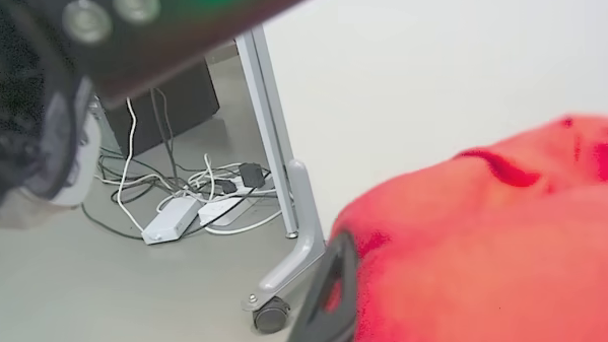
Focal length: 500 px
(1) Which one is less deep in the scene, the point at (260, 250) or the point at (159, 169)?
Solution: the point at (260, 250)
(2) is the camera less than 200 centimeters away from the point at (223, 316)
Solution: yes
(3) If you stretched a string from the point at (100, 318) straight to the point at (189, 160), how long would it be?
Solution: 79.3 centimeters
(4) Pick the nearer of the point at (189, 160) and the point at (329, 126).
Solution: the point at (329, 126)
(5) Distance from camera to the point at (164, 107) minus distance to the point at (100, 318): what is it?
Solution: 96.3 centimeters
